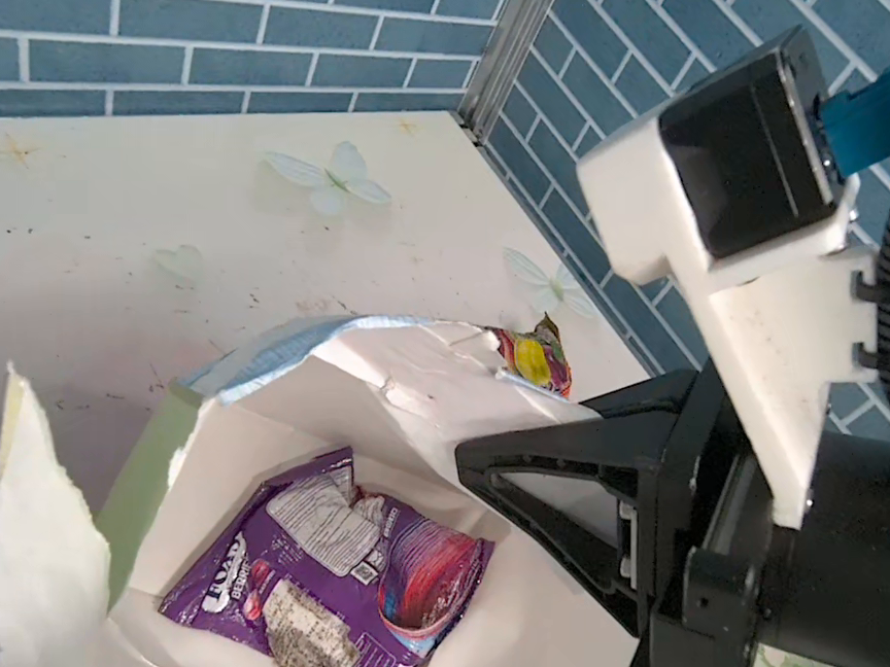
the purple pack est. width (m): 0.12
